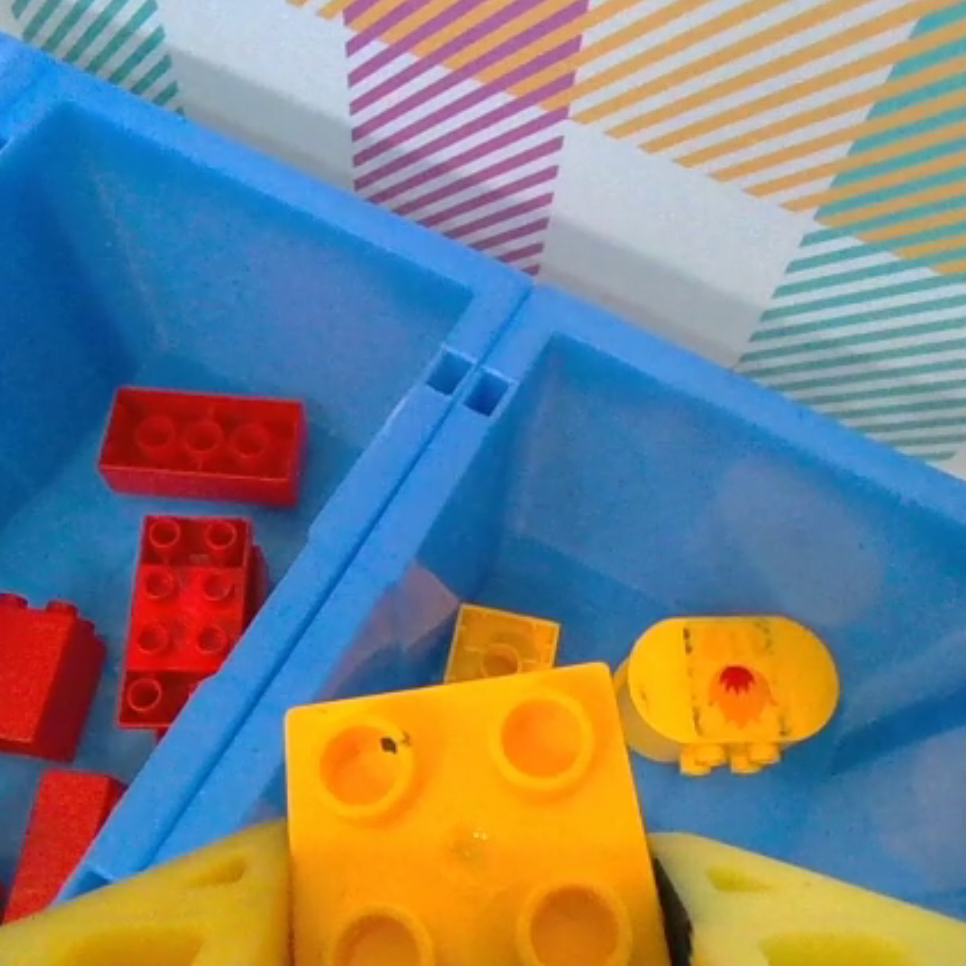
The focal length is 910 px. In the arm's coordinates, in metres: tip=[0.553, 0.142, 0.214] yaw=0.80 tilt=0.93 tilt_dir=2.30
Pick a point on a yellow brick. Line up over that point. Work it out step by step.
Yellow brick: pixel (477, 865)
Spot straight below the gripper: (484, 877)
Error right in the picture ≈ -0.002 m
Error up in the picture ≈ -0.001 m
Picture right, in the arm's axes = (cos(yaw), sin(yaw)) = (cos(0.80), sin(0.80)) = (0.697, 0.717)
Picture up, in the arm's axes = (-sin(yaw), cos(yaw)) = (-0.717, 0.697)
Move = error right × picture right + error up × picture up = -0.002 × (0.697, 0.717) + (-0.001) × (-0.717, 0.697) = (-0.001, -0.002) m
Target = tip + move = (0.553, 0.142) + (-0.001, -0.002) = (0.552, 0.140) m
Length of the move = √((-0.001)² + (-0.002)²) = 0.002 m
Lined up before moving (within 0.02 m)? 0.002 < 0.02, so yes
